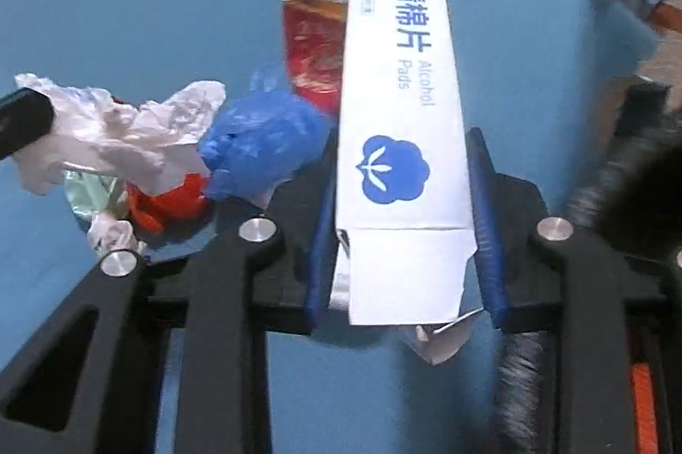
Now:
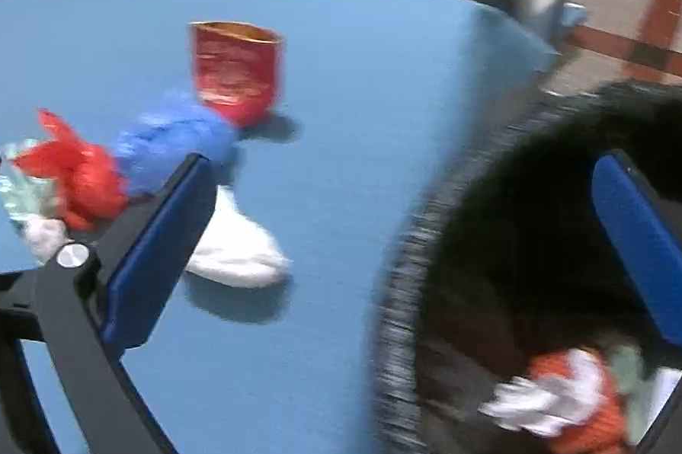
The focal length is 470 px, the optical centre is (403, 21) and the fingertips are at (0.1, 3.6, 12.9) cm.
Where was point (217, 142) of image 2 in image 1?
[316, 139]
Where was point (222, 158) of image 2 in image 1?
[320, 157]
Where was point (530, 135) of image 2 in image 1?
[665, 146]
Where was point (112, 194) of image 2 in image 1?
[193, 197]
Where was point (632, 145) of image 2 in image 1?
out of view
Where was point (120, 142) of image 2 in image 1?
[203, 139]
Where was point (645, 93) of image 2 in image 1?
out of view
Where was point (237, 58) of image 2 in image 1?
[333, 40]
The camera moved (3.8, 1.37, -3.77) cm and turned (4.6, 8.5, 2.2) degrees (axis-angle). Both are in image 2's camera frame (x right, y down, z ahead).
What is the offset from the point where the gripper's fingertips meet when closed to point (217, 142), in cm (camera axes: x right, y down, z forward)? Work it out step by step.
In image 1: (316, 139)
Lens distortion: too large to triangulate
Estimated depth ~ 30.0 cm
Right of the camera ~ -12.9 cm
Down from the camera ~ 8.4 cm
From the fingertips = (right, down, depth) - fingertips = (-12.9, 8.4, 30.0) - (0.1, 3.6, 12.9) = (-13.0, 4.8, 17.1) cm
Would the fingertips close on that exact spot? no
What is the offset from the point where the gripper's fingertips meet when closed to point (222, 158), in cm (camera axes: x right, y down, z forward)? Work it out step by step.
In image 1: (320, 157)
Lens distortion: too large to triangulate
Estimated depth ~ 30.8 cm
Right of the camera ~ -12.9 cm
Down from the camera ~ 9.8 cm
From the fingertips = (right, down, depth) - fingertips = (-12.9, 9.8, 30.8) - (0.1, 3.6, 12.9) = (-13.0, 6.2, 17.9) cm
Would the fingertips close on that exact spot? no
